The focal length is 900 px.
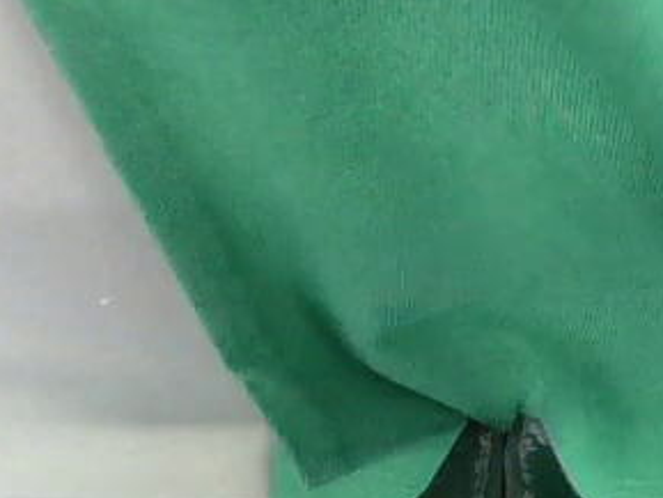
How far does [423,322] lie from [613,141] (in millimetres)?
41

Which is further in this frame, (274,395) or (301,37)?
(274,395)

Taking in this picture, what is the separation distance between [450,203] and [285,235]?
0.024m

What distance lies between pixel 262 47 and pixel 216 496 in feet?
0.342

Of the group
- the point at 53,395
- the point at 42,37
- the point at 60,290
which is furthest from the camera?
the point at 53,395

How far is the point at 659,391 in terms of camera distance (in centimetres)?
14.5

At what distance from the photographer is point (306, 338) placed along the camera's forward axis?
0.146m

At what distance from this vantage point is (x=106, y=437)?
169mm

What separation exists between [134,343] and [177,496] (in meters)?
0.051

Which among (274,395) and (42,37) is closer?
(42,37)

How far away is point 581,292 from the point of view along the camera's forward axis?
0.131m

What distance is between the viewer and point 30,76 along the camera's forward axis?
11.2cm

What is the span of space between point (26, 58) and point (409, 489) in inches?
4.00

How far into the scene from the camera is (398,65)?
0.111 metres

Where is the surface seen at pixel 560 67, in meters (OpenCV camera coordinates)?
(0.028, -0.022, 0.108)

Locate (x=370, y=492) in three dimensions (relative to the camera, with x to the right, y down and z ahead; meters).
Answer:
(0.007, 0.047, 0.171)

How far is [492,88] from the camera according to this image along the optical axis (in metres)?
0.111

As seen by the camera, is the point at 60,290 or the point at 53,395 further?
the point at 53,395

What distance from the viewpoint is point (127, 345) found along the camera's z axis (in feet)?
0.486

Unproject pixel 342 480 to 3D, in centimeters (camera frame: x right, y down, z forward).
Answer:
(0.2, 4.3, 16.8)

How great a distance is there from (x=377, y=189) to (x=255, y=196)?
0.017m

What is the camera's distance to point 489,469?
4.54 inches

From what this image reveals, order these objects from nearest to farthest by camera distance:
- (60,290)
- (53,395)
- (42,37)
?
(42,37) → (60,290) → (53,395)
